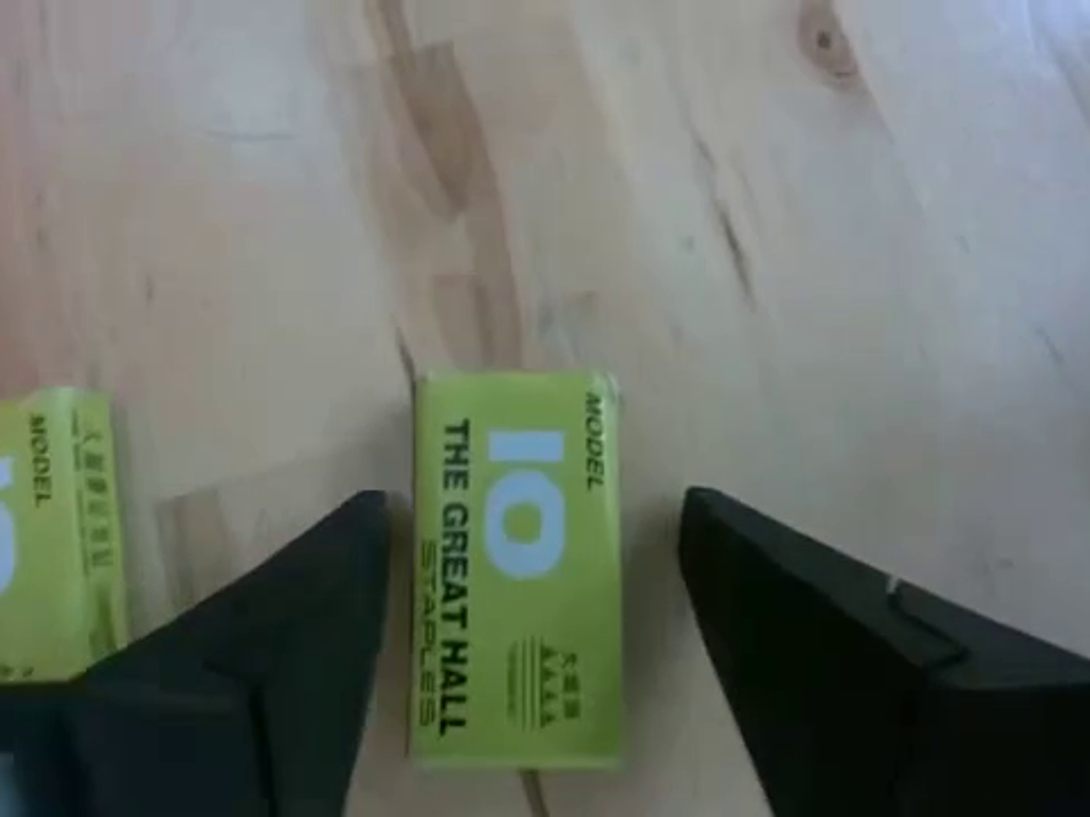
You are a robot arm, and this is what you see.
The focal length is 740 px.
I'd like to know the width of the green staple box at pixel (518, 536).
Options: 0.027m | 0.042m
0.027m
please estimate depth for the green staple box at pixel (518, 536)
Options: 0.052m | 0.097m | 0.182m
0.097m
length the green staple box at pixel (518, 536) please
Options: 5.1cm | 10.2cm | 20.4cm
5.1cm
